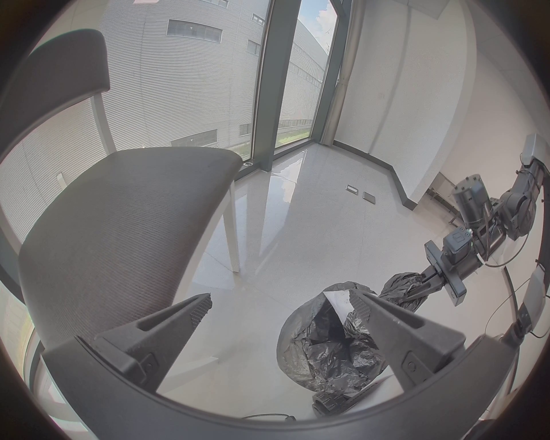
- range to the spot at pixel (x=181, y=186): 15.2 centimeters
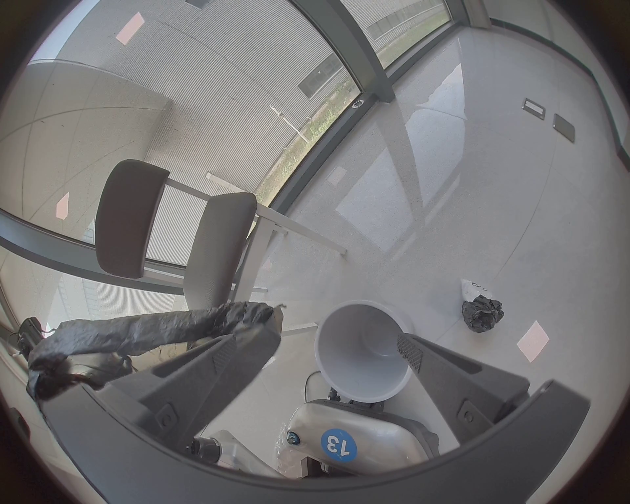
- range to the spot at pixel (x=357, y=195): 68.6 centimeters
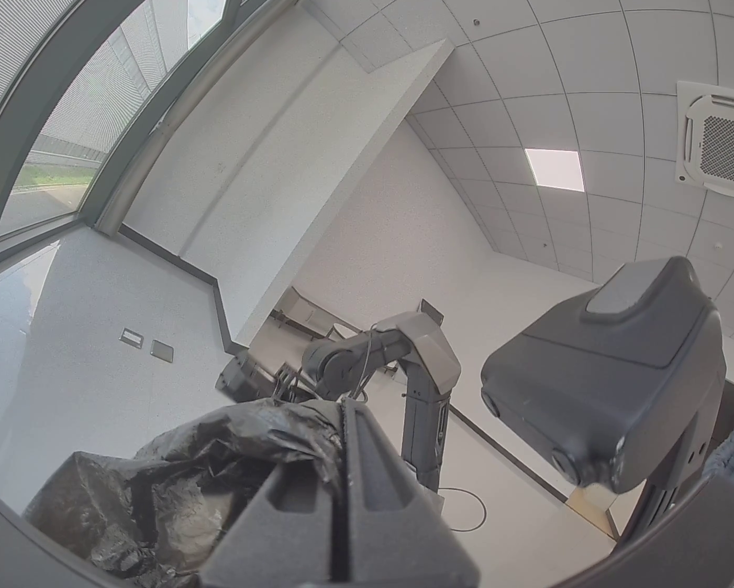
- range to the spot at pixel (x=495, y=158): 277.0 centimeters
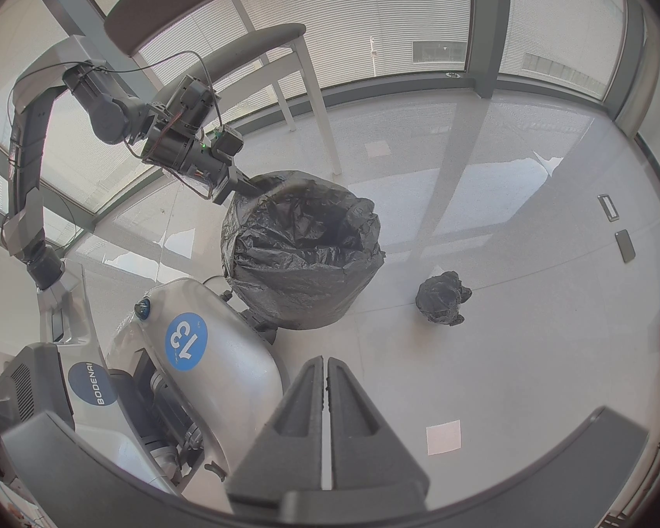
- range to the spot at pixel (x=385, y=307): 47.0 centimeters
